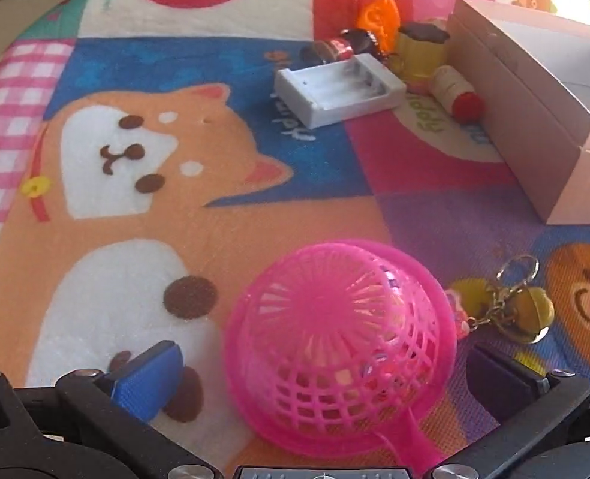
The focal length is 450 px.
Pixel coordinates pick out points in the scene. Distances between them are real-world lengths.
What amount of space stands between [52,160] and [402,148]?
201 millimetres

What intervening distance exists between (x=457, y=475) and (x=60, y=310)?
0.158 metres

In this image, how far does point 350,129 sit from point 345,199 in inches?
2.56

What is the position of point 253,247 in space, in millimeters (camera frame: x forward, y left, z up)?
(192, 18, -4)

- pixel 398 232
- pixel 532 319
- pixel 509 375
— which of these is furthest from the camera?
pixel 398 232

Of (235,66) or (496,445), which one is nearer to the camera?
(496,445)

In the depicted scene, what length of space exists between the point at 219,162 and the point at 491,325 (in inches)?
6.11

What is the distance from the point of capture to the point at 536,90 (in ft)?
0.669

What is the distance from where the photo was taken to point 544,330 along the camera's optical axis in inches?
6.07

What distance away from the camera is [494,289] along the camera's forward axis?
17.7 cm

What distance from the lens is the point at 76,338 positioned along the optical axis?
154 millimetres

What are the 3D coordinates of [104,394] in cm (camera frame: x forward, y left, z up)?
(8.5, 4.1, -3.3)

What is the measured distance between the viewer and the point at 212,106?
271 millimetres

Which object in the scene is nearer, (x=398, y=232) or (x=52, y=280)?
(x=52, y=280)

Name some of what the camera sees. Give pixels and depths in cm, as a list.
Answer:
- pink plastic basket (338,345): 11.2 cm
- orange toy (380,14): 32.7 cm
- red cap (467,107): 26.3 cm
- yellow cup (420,52): 28.2 cm
- small cola bottle (338,47): 29.1 cm
- white battery holder (338,89): 26.9 cm

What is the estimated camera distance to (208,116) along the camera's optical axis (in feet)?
0.862

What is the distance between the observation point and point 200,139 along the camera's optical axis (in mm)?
246

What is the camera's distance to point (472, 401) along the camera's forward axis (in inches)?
5.65
